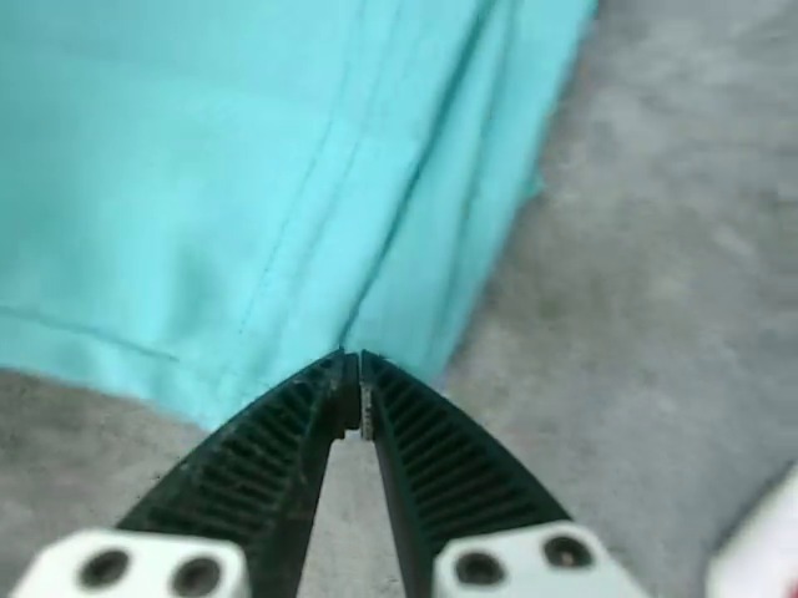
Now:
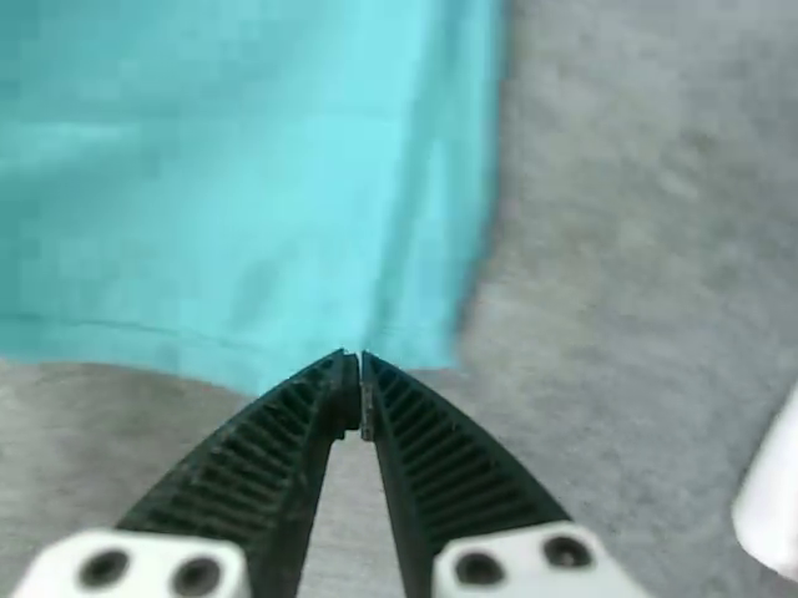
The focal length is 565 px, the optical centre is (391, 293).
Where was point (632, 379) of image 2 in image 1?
[630, 435]
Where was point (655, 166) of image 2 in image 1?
[711, 217]
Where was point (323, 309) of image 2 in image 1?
[296, 327]
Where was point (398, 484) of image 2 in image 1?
on the gripper
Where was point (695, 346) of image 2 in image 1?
[704, 411]
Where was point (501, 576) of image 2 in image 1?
on the gripper
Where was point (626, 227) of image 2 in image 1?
[662, 279]
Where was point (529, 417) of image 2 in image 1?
hidden
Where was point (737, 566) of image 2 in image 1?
out of view
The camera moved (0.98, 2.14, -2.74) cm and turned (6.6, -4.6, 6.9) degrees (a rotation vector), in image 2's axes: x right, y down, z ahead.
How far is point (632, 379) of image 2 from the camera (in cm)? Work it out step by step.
Match in image 1: (630, 435)
Lens distortion: small
Corrected for the turn = (630, 435) rotated by (-6.6, 4.6, -6.9) degrees = (716, 478)
Parallax in y = 478 - 379 = 99 px
Pixels from centre = 478 - 293 = 185 px
Depth = (focal length · move down - pixels from centre · move ahead) / parallax = (565 · 2.14 - 185 · (-2.74)) / 99 = (1209.1 - (-506.9)) / 99 = 1716 / 99 = 17.3 cm
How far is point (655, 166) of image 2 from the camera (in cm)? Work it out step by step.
Match in image 1: (711, 217)
Lens distortion: small
Corrected for the turn = (711, 217) rotated by (-6.6, 4.6, -6.9) degrees = (761, 238)
Parallax in x = 761 - 655 = 106 px
Pixels from centre = 761 - 391 = 370 px
Depth = (focal length · move right - pixels from centre · move ahead) / parallax = (565 · 0.98 - 370 · (-2.74)) / 106 = (553.7 - (-1013.8)) / 106 = 1567.5 / 106 = 14.8 cm
